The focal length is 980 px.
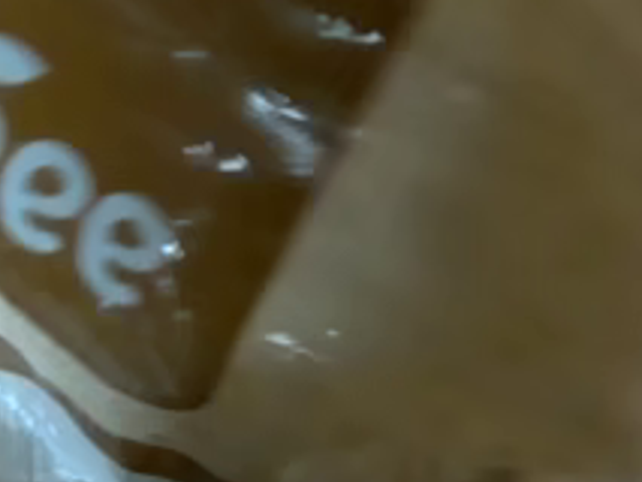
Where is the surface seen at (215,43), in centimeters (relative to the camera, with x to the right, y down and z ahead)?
(-1.0, -1.9, 9.1)

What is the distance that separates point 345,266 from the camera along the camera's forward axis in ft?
0.31

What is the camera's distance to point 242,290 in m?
0.10

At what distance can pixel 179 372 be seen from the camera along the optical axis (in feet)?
0.33

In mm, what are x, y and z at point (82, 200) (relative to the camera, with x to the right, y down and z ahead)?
(-24, -4, 95)

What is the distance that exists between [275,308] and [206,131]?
1.9 centimetres

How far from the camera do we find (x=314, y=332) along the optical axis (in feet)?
0.32

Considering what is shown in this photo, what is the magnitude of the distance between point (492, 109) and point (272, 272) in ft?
0.08

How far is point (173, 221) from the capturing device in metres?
0.10

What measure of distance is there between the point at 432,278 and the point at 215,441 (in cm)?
2.8

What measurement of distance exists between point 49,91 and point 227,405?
36 mm

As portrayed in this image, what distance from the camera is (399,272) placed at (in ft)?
0.31

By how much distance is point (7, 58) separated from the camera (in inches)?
3.63

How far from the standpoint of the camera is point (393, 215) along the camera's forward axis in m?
0.09

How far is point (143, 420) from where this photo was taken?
0.10 m

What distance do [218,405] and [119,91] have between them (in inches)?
1.30

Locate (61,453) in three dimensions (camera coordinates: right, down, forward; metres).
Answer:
(-0.028, 0.023, 0.103)
